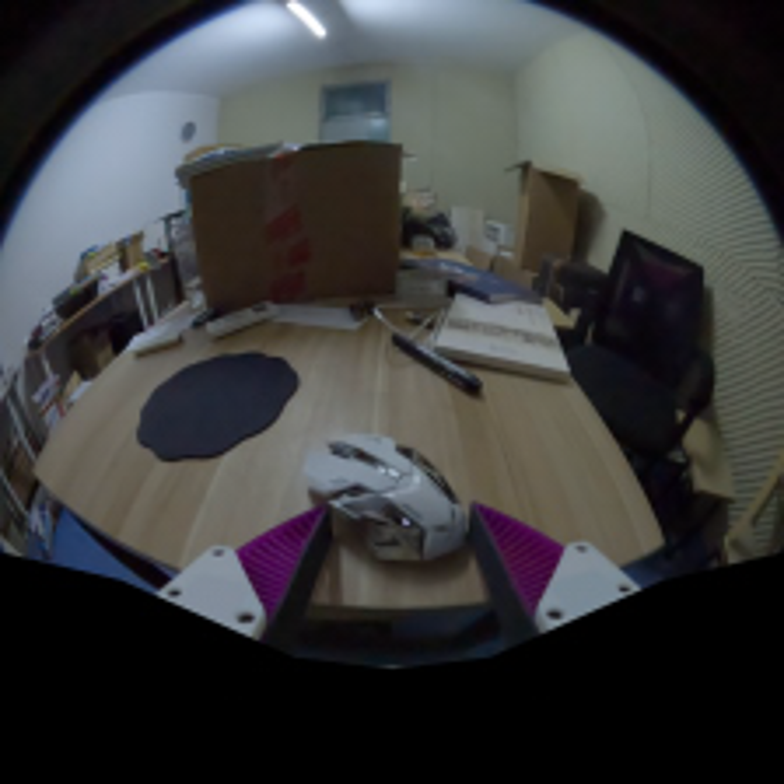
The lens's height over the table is 19.2 centimeters.
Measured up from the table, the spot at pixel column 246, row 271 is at 7.5 centimeters.
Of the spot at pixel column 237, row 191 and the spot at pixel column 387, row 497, the spot at pixel column 237, row 191 is higher.
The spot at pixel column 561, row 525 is 0.0 centimeters above the table.
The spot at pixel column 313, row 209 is 17.7 centimeters above the table.
